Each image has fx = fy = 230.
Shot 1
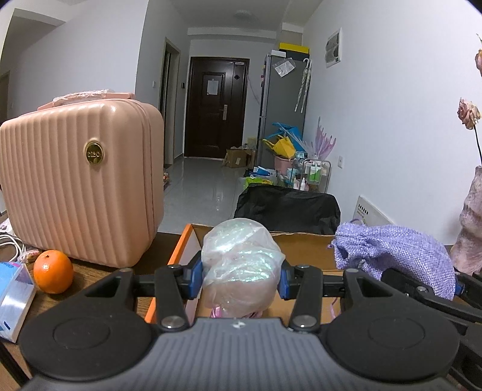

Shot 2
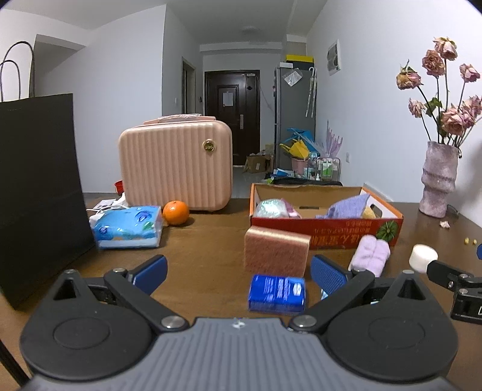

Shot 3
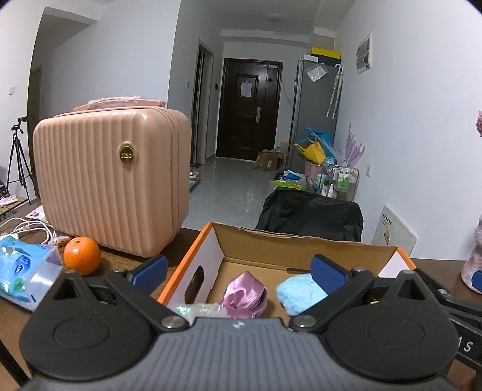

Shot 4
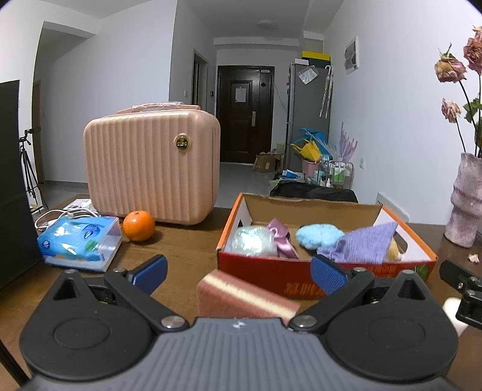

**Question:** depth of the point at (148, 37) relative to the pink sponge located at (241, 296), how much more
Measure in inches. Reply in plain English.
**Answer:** The gap is 74.6 inches.

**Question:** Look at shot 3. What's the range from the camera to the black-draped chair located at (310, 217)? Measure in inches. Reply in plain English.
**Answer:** Maybe 41.1 inches.

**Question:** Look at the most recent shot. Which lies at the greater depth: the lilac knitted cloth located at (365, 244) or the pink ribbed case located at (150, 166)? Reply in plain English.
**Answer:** The pink ribbed case is further.

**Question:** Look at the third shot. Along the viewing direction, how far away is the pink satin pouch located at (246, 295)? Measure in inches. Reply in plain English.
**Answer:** It's 9.2 inches away.

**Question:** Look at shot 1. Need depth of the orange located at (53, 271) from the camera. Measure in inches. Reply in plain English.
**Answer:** Depth: 8.0 inches.

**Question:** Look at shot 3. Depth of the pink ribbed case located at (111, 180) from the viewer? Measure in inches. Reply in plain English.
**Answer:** Maybe 11.1 inches.

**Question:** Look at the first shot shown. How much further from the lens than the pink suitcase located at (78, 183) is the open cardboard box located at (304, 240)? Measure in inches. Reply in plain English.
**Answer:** Roughly 3.5 inches.

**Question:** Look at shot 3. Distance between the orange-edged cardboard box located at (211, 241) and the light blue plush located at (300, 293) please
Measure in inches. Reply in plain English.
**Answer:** Just about 5.8 inches.

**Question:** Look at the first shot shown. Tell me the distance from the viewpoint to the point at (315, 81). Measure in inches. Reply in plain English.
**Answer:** About 86.0 inches.

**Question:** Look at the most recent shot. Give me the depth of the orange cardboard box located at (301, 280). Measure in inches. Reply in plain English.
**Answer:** Looks like 10.2 inches.

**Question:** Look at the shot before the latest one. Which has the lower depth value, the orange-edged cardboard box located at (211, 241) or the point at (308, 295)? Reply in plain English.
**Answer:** The point at (308, 295).

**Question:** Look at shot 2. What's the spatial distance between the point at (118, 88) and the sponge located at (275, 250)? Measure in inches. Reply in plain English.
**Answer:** 121.0 inches or so.

